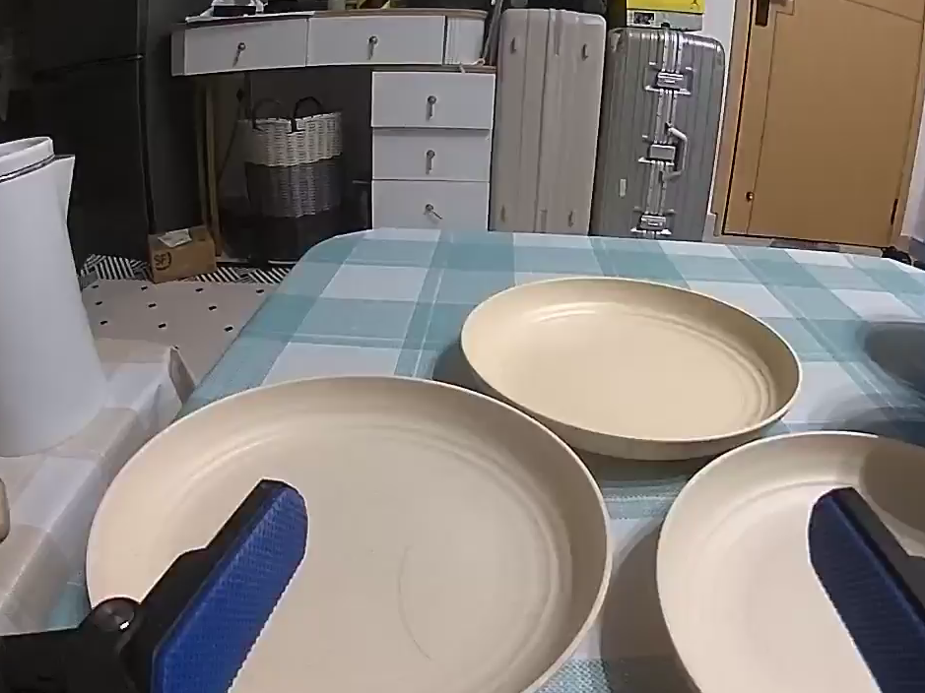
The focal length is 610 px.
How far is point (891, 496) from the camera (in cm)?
29.7
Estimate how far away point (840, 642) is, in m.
0.21
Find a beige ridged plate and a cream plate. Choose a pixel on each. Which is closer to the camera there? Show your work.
Beige ridged plate: pixel (453, 572), depth ≈ 24.7 cm
Cream plate: pixel (628, 367), depth ≈ 43.8 cm
Compare the depths: 24.7 < 43.8
Closer: beige ridged plate
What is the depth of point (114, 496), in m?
0.21
